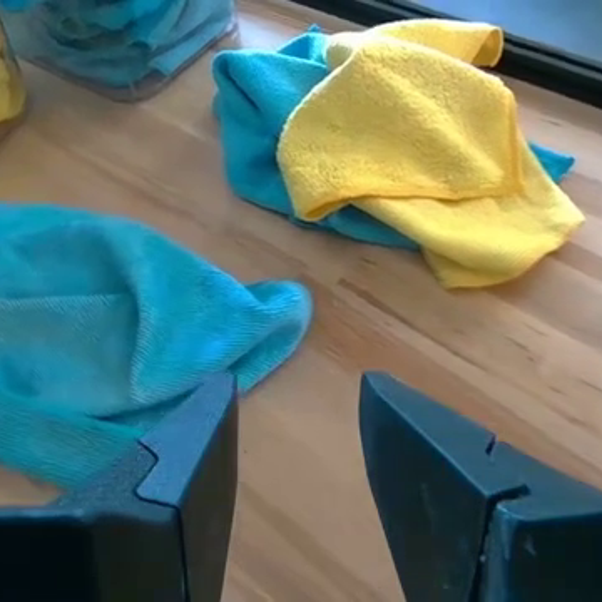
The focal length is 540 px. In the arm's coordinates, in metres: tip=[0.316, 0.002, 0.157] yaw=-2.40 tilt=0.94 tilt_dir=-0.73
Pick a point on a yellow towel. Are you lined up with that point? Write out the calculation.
Yellow towel: at (402, 144)
Spot straight below the gripper: (329, 538)
Error right in the picture ≈ 0.059 m
Error up in the picture ≈ 0.204 m
Picture right, in the arm's axes = (cos(yaw), sin(yaw)) = (cos(-2.40), sin(-2.40)) = (-0.737, -0.675)
Picture up, in the arm's axes = (-sin(yaw), cos(yaw)) = (0.675, -0.737)
Move = error right × picture right + error up × picture up = 0.059 × (-0.737, -0.675) + 0.204 × (0.675, -0.737) = (0.094, -0.190) m
Goal = tip + move = (0.316, 0.002) + (0.094, -0.190) = (0.410, -0.188) m
Distance to move = √(0.094² + (-0.190)²) = 0.212 m
Lined up (within 0.02 m)? 0.212 ≥ 0.02, so no
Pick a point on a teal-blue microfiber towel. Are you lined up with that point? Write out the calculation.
Teal-blue microfiber towel: at (79, 320)
Spot straight below the gripper: (329, 538)
Error right in the picture ≈ -0.131 m
Error up in the picture ≈ 0.115 m
Picture right, in the arm's axes = (cos(yaw), sin(yaw)) = (cos(-2.40), sin(-2.40)) = (-0.737, -0.675)
Picture up, in the arm's axes = (-sin(yaw), cos(yaw)) = (0.675, -0.737)
Move = error right × picture right + error up × picture up = -0.131 × (-0.737, -0.675) + 0.115 × (0.675, -0.737) = (0.174, 0.004) m
Goal = tip + move = (0.316, 0.002) + (0.174, 0.004) = (0.490, 0.006) m
Distance to move = √(0.174² + 0.004²) = 0.174 m
Lined up (within 0.02 m)? 0.174 ≥ 0.02, so no
